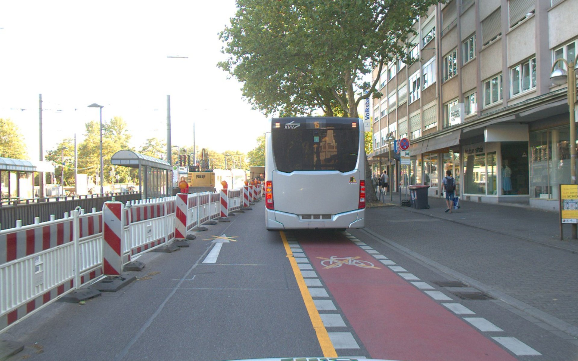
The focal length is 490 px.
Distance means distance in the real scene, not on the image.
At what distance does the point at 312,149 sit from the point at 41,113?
114ft

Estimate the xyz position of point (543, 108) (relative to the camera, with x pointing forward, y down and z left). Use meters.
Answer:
(14.90, -2.02, -7.65)

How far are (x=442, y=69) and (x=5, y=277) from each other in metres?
29.9

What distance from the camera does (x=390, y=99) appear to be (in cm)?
4538

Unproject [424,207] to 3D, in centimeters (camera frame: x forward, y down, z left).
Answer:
(2282, 133, -614)

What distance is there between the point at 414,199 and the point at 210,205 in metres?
10.8

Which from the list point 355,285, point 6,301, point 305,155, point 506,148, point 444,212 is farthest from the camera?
point 506,148

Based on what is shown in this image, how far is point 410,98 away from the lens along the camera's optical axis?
128ft

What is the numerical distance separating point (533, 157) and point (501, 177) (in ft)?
9.96

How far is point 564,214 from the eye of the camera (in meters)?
11.2

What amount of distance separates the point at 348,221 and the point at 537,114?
407 inches

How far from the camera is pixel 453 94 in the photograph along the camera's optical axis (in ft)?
94.9

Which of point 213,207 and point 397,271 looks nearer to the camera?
point 397,271

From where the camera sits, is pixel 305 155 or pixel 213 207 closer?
pixel 305 155

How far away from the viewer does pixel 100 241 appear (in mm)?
7140

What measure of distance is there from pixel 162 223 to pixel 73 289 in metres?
4.21

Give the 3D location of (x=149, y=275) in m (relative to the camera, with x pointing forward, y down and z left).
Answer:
(7.90, 1.51, 2.34)

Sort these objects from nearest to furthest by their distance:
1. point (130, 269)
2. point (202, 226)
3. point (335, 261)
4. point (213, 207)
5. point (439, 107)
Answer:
point (130, 269)
point (335, 261)
point (202, 226)
point (213, 207)
point (439, 107)

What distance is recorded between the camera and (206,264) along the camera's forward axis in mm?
8848

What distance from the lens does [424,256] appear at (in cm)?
1014

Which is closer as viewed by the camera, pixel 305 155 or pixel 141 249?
pixel 141 249

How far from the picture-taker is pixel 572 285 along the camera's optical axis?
23.6ft

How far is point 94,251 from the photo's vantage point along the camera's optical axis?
22.8 feet
